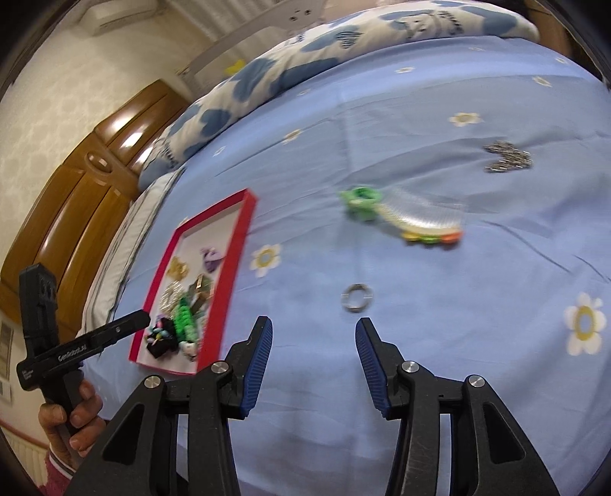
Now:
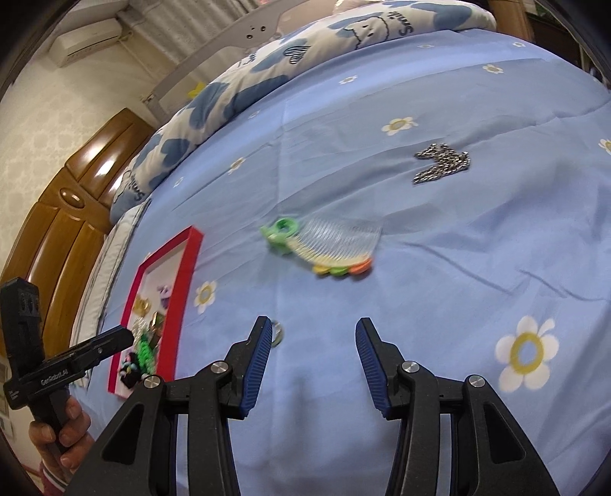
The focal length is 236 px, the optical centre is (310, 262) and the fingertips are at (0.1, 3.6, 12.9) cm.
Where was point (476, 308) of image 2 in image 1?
[547, 282]
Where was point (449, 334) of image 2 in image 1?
[529, 302]
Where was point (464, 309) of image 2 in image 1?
[539, 282]
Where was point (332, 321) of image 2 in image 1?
[425, 287]
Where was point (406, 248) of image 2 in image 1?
[488, 226]
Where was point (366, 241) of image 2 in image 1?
[453, 215]
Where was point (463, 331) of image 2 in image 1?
[539, 300]
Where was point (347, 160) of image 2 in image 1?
[420, 143]
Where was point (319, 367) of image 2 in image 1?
[413, 331]
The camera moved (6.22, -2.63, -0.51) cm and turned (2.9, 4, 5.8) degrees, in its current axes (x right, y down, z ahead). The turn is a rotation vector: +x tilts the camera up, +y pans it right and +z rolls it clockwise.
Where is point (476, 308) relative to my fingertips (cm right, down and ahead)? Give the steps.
Match in image 1: (547, 282)
Lens distortion: too large to triangulate
Estimated depth ~ 12.3 cm
Right of the camera ~ 10.7 cm
Down from the camera ~ 3.0 cm
From the fingertips = (right, down, depth) - fingertips = (10.7, 3.0, 12.3) - (0.1, 3.6, 12.9) = (10.6, -0.6, -0.6) cm
Would closing now pinch that exact spot? no
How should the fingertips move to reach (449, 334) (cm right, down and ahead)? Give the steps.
Match in image 1: (529, 302)
Lens distortion: too large to triangulate
Estimated depth ~ 12.5 cm
Right of the camera ~ 8.8 cm
Down from the camera ~ 4.6 cm
From the fingertips = (right, down, depth) - fingertips = (8.8, 4.6, 12.5) - (0.1, 3.6, 12.9) = (8.7, 1.0, -0.4) cm
Would closing now pinch that exact spot? no
